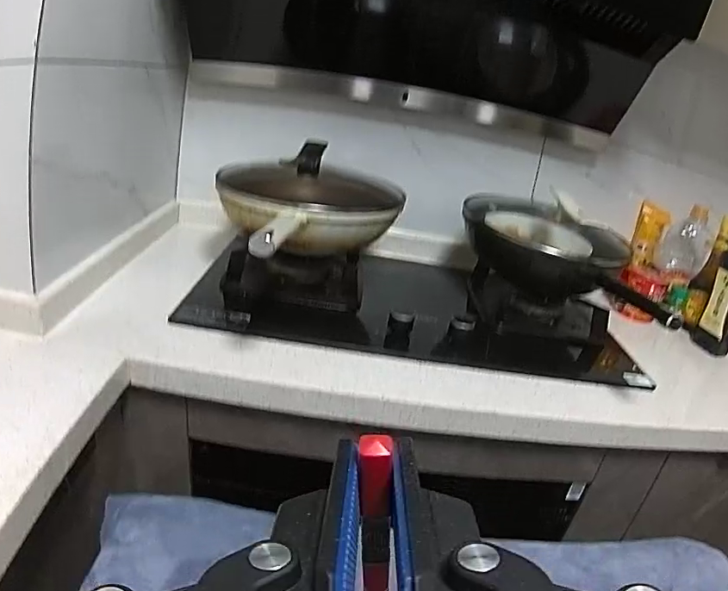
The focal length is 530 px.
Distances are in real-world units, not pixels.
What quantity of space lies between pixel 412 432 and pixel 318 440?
0.122 m

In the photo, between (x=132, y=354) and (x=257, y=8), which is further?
(x=257, y=8)

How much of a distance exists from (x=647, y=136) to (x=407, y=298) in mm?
712

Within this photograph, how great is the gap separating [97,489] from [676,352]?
103.6 cm

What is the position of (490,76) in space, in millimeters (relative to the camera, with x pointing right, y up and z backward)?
(241, 424, -941)

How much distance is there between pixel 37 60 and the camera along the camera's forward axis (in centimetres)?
49.6

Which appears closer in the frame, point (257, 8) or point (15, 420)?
point (15, 420)

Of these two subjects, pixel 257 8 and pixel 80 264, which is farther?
pixel 257 8

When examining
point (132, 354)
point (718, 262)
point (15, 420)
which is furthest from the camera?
point (718, 262)

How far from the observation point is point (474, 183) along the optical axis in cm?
112.8

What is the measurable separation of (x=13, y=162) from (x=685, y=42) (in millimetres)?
1343

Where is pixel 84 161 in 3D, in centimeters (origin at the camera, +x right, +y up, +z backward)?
(-41.0, 19.9, -68.5)

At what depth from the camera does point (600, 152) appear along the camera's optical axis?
3.593 ft

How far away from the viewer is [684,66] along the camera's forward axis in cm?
100.7

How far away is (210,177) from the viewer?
1131mm

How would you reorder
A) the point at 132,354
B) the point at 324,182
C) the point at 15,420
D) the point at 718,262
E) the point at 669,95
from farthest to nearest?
the point at 669,95 > the point at 718,262 > the point at 324,182 > the point at 132,354 > the point at 15,420

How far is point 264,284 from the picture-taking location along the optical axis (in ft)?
2.799

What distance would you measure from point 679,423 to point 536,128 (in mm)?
650

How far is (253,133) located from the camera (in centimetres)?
109.3

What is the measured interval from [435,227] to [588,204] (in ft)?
1.205

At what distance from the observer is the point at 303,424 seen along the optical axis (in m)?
0.662

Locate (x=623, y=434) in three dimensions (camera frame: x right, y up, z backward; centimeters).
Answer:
(36.3, -19.3, -66.1)

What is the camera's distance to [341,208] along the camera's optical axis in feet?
2.591
